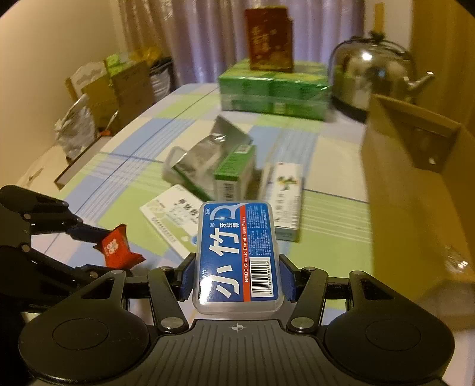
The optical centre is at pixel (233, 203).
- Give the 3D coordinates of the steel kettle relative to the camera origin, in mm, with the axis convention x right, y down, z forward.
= (301, -323, 377)
